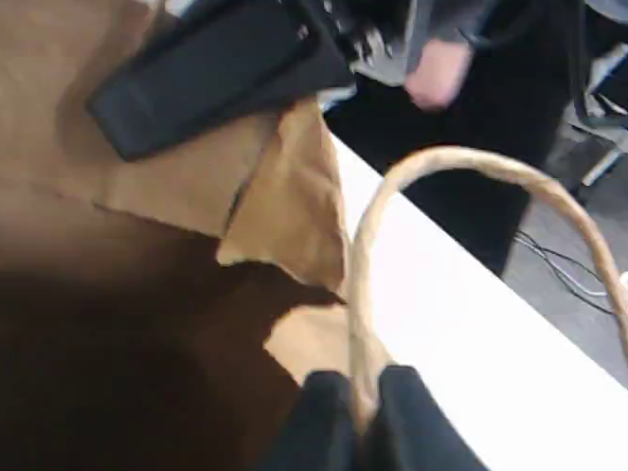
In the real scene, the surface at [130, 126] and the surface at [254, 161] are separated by 4.9 cm, point to point.
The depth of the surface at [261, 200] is 31.6 cm.
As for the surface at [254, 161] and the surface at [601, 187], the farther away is the surface at [601, 187].
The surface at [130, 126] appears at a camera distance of 28.7 cm.
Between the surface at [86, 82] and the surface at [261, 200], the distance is 7.4 cm.
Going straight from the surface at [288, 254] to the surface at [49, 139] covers 9.1 cm.
